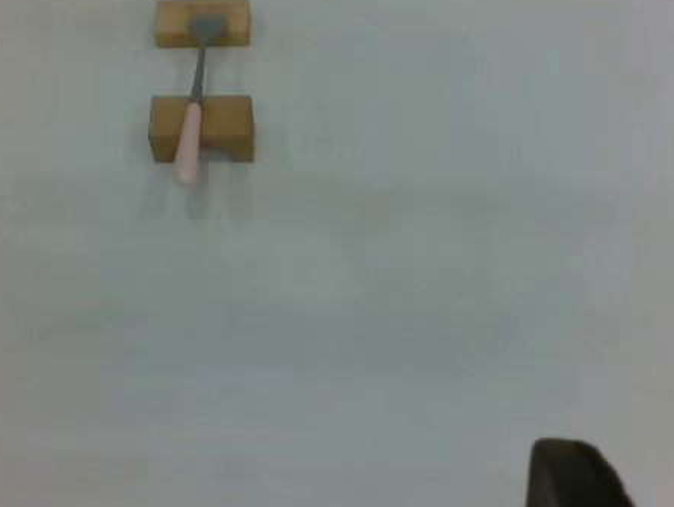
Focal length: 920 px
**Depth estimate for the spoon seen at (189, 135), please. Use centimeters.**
Estimated at 52.4 cm.

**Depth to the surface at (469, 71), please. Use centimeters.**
It's about 58.8 cm away.

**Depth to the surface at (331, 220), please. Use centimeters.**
Estimated at 53.4 cm.

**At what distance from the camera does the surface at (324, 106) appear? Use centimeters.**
Somewhere near 57.2 cm.

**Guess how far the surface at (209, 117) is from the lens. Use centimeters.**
The surface at (209, 117) sits about 53.5 cm away.

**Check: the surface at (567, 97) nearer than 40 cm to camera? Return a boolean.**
False

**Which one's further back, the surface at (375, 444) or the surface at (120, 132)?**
The farther one is the surface at (120, 132).

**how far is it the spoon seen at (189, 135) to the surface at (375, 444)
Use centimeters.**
Roughly 20.2 cm in a straight line.

